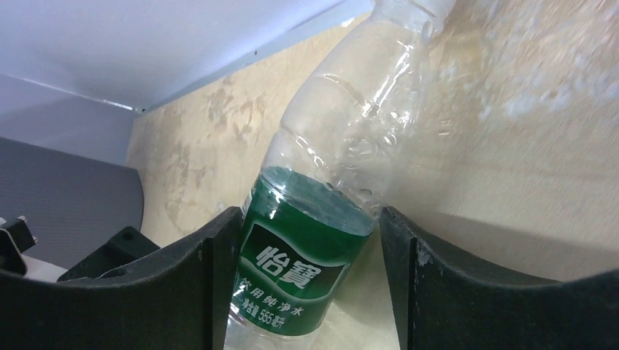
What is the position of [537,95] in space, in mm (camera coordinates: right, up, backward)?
(82, 31, -115)

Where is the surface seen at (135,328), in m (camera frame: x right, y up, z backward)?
(-0.034, -0.029, -0.060)

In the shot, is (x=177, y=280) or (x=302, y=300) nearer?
(x=177, y=280)

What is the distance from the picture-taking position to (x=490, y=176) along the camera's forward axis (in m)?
0.12

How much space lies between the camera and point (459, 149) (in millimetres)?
135

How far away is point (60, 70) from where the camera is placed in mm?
539

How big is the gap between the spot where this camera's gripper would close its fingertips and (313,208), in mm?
25

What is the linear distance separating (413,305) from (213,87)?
0.34m

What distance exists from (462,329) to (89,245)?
1.808 ft

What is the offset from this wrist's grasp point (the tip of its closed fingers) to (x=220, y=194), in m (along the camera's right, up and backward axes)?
(-0.091, 0.001, -0.157)

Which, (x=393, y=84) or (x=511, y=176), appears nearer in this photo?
(x=511, y=176)

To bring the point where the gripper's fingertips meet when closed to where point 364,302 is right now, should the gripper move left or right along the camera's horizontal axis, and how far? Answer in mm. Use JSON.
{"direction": "right", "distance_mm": 26}

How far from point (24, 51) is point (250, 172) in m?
0.47

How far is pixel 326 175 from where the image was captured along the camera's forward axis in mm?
131

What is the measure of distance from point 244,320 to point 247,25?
26.1cm

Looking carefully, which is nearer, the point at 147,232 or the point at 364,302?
the point at 364,302

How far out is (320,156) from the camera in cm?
13.2

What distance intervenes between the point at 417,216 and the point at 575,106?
0.07m

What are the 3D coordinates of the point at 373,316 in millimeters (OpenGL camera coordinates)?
(28, -67, -152)

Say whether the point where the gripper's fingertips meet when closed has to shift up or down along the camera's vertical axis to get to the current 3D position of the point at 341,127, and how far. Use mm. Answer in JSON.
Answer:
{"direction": "up", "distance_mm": 38}

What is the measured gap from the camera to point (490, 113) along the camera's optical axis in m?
0.13

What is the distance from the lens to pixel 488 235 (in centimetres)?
12.0

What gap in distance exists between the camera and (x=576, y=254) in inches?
3.92

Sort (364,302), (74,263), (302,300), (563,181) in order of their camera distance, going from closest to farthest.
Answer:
(563,181) → (302,300) → (364,302) → (74,263)

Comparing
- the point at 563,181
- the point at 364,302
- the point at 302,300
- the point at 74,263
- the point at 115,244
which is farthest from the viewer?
the point at 74,263

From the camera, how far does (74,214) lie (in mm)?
453

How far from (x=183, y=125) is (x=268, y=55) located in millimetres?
189
